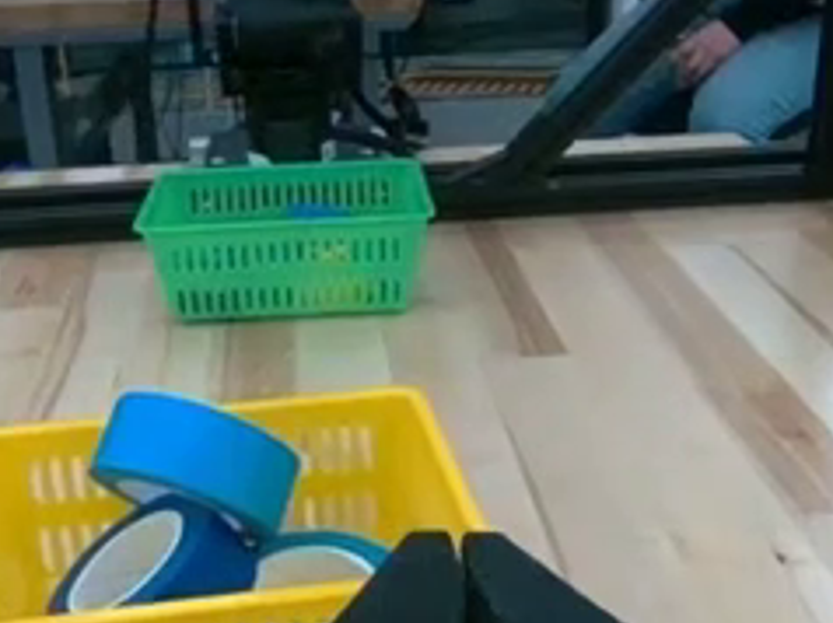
Input: Determine whether the blue tape roll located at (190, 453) must move left or right to become horizontally centred in the image.
Output: right
Input: Is the blue tape roll narrow enough to fit in the gripper, which opens to 44 millimeters? Write 1 for yes and 0 for no.
Output: 1
